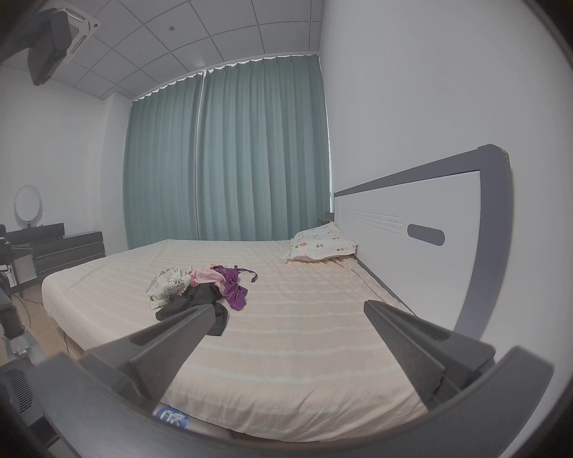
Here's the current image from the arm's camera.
more distant of point (320, 373) / point (192, 94)	Point (192, 94).
point (260, 312) range from camera	521mm.
camera range to point (384, 225)	607mm.
point (295, 104) depth (from camera)	1737mm.
3D distance between point (320, 373) and point (352, 136)	1203mm.
point (352, 136) z distance from camera	958mm.
distance camera to point (222, 261)	1047mm.
